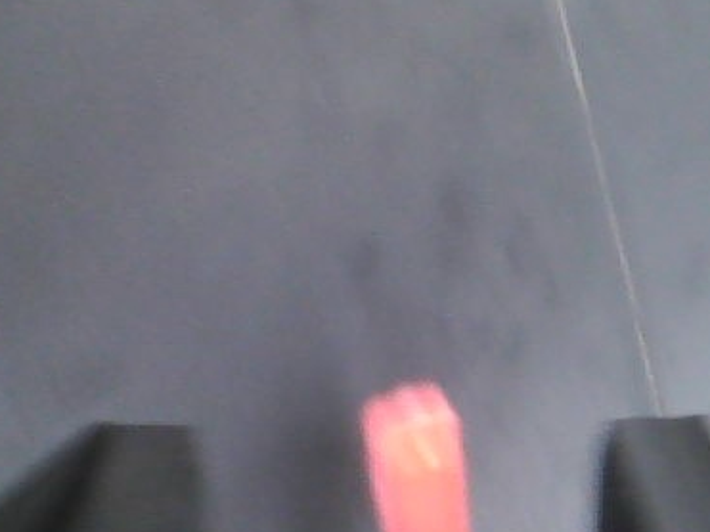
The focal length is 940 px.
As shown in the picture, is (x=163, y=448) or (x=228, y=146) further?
(x=228, y=146)

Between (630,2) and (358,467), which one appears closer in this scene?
(358,467)

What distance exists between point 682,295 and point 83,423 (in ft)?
0.441

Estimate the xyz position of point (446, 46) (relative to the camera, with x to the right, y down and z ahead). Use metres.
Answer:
(0.023, -0.054, 0.229)

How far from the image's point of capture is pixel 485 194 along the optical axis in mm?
219

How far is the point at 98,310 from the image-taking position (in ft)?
0.690

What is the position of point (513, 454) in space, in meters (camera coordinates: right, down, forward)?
(0.034, 0.041, 0.202)

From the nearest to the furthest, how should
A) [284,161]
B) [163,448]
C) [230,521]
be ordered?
[163,448]
[230,521]
[284,161]

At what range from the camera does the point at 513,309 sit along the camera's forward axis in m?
0.211

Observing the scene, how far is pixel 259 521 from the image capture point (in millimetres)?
198

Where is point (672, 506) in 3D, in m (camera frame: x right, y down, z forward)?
(0.029, 0.022, 0.086)

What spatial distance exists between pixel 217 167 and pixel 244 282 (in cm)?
2.8

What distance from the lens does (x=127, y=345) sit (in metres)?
0.208

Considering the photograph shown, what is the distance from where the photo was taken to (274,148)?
0.221 meters

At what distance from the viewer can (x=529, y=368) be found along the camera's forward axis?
0.681ft

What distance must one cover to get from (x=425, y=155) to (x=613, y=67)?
0.052 m

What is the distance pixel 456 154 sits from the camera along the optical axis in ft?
0.727

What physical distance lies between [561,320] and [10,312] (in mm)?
120

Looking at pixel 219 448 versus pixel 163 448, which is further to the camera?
pixel 219 448

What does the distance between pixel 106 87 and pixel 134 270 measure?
0.046m

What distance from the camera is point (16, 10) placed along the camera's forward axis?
9.07 inches

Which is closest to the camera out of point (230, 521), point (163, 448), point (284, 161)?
point (163, 448)
